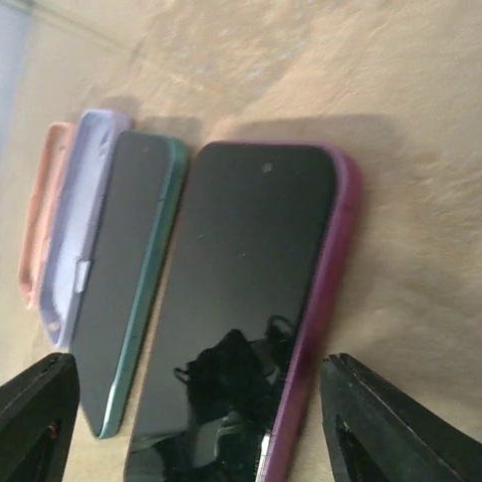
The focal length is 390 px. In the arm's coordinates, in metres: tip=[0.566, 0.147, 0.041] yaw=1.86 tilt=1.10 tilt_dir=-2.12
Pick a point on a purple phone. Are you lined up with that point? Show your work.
Purple phone: pixel (267, 216)
Where the gripper would land if lowered straight down: (256, 373)
Offset right in the picture ≈ 0.007 m
Offset up in the picture ≈ 0.043 m
Picture right, in the arm's axes = (cos(yaw), sin(yaw)) = (cos(1.86), sin(1.86)) = (-0.285, 0.958)
Picture up, in the arm's axes = (-sin(yaw), cos(yaw)) = (-0.958, -0.285)
Move = offset right * picture right + offset up * picture up = 0.007 * (-0.285, 0.958) + 0.043 * (-0.958, -0.285) = (-0.043, -0.006) m
New position = tip + move = (0.566, 0.147) + (-0.043, -0.006) = (0.523, 0.141) m
Length of the move = sqrt((-0.043)^2 + (-0.006)^2) = 0.043 m
Lined up (within 0.02 m)? 0.043 >= 0.02, so no
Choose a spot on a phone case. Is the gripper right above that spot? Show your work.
Phone case: pixel (59, 136)
Where the gripper would land if lowered straight down: (256, 373)
Offset right in the picture ≈ -0.236 m
Offset up in the picture ≈ 0.182 m
Picture right, in the arm's axes = (cos(yaw), sin(yaw)) = (cos(1.86), sin(1.86)) = (-0.285, 0.958)
Picture up, in the arm's axes = (-sin(yaw), cos(yaw)) = (-0.958, -0.285)
Move = offset right * picture right + offset up * picture up = -0.236 * (-0.285, 0.958) + 0.182 * (-0.958, -0.285) = (-0.107, -0.278) m
New position = tip + move = (0.566, 0.147) + (-0.107, -0.278) = (0.459, -0.131) m
Length of the move = sqrt((-0.107)^2 + (-0.278)^2) = 0.298 m
Lined up (within 0.02 m)? 0.298 >= 0.02, so no
